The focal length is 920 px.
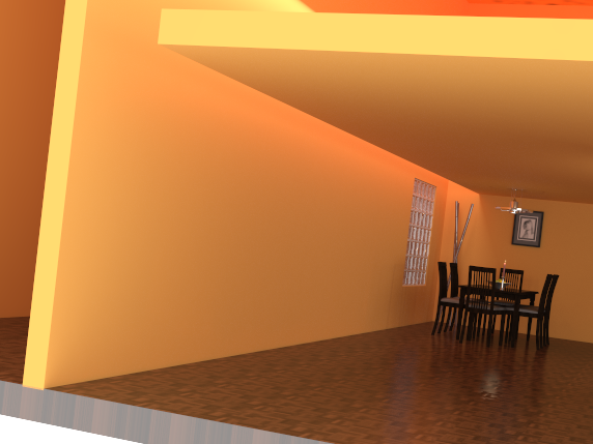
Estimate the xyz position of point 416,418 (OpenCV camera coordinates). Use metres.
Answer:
(0.63, 1.03, 4.77)

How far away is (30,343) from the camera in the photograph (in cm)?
460

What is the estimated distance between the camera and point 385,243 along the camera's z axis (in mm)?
9608

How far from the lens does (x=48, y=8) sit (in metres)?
7.45

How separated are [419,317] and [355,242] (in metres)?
2.90

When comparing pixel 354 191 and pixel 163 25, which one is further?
pixel 354 191

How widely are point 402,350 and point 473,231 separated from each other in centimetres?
415

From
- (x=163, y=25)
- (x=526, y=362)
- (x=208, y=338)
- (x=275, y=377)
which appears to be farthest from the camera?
(x=526, y=362)

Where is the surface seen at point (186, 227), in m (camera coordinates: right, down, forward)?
(-0.68, 0.03, 5.69)

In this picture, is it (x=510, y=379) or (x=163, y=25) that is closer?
(x=163, y=25)

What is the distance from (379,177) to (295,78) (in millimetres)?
4423

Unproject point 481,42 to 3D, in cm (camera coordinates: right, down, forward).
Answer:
(77, -75, 383)

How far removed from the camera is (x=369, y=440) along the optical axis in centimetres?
411

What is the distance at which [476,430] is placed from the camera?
15.2 ft

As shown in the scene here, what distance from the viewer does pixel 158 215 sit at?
17.7 feet

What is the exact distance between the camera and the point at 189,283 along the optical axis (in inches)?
228

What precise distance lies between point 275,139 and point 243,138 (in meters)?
0.53

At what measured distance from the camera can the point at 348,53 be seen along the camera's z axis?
4.09 m

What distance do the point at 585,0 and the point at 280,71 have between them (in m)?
7.67

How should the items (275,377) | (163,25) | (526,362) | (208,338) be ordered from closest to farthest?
1. (163,25)
2. (275,377)
3. (208,338)
4. (526,362)

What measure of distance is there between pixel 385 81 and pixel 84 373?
2.17 m

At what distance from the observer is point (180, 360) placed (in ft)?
19.0
